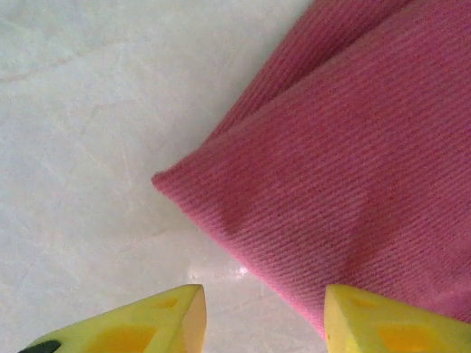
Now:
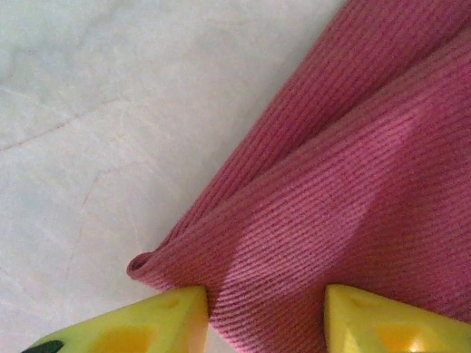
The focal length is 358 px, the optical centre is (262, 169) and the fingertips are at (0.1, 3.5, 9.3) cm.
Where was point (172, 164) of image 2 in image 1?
[163, 102]
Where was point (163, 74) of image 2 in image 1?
[160, 21]
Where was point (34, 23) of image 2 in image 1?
out of view
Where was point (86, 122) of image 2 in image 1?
[87, 60]
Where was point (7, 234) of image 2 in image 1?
[5, 163]
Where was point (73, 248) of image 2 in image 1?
[68, 178]
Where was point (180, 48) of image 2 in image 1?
out of view
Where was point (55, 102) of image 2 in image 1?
[59, 40]
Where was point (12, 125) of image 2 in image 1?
[17, 58]
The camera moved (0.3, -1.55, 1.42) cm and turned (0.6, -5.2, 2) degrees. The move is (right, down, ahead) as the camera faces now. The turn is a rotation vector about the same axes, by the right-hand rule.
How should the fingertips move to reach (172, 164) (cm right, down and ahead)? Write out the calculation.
In image 1: (163, 102)
Lens distortion: small
With the camera's turn undone = (163, 102) rotated by (-0.6, 5.2, -2) degrees = (195, 110)
Disparity in y = 110 - 164 = -54 px
Pixels from centre = 110 - 169 = -59 px
Depth = (focal length * move down - pixels from centre * move ahead) / disparity = (358 * (-1.55) - (-59) * 1.42) / (-54) = (-554.9 - (-83.78)) / (-54) = -471.12 / (-54) = 8.7 cm
Right of the camera = (x - centre x) * depth / focal length = (172 - 262) * 8.7 / 358 = -2.2 cm
Down from the camera = (y - centre y) * depth / focal length = (164 - 169) * 8.7 / 358 = -0.1 cm
From the fingertips = (right, down, depth) - fingertips = (-2.2, -0.1, 8.7) - (0.1, 3.5, 9.3) = (-2.3, -3.6, -0.6) cm
Would the fingertips close on that exact spot? no
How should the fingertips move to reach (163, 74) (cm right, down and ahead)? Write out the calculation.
In image 1: (160, 21)
Lens distortion: small
With the camera's turn undone = (160, 21) rotated by (-0.6, 5.2, -2) degrees = (190, 32)
Disparity in y = 32 - 74 = -42 px
Pixels from centre = 32 - 169 = -137 px
Depth = (focal length * move down - pixels from centre * move ahead) / disparity = (358 * (-1.55) - (-137) * 1.42) / (-42) = (-554.9 - (-194.54)) / (-42) = -360.36 / (-42) = 8.6 cm
Right of the camera = (x - centre x) * depth / focal length = (163 - 262) * 8.6 / 358 = -2.4 cm
Down from the camera = (y - centre y) * depth / focal length = (74 - 169) * 8.6 / 358 = -2.3 cm
From the fingertips = (right, down, depth) - fingertips = (-2.4, -2.3, 8.6) - (0.1, 3.5, 9.3) = (-2.5, -5.8, -0.7) cm
Would the fingertips close on that exact spot? no
